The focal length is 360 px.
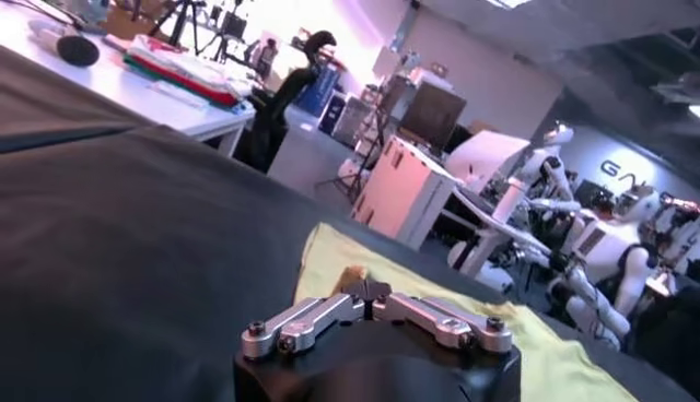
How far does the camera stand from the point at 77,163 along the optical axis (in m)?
0.397

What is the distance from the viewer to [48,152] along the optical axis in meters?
0.388

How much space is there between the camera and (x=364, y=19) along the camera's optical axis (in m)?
6.837

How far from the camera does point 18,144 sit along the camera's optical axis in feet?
1.215

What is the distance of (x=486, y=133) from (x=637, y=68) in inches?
194.12

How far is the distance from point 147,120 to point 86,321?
471 mm

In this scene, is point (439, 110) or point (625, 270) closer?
point (625, 270)

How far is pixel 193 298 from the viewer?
0.308 m

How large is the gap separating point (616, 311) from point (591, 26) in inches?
195.42

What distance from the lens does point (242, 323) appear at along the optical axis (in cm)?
31.0

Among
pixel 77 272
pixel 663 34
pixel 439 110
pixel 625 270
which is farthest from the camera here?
pixel 663 34

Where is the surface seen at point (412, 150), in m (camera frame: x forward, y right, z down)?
(1.576, 0.272, -0.229)

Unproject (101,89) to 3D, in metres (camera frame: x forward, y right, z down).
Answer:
(0.654, -0.459, -0.208)

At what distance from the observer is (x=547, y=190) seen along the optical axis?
9.775 feet

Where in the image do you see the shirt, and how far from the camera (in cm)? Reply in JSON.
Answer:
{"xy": [329, 250], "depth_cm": 50.9}

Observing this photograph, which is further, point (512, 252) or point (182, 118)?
point (512, 252)

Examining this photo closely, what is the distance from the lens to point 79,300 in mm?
252

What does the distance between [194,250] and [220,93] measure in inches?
27.20
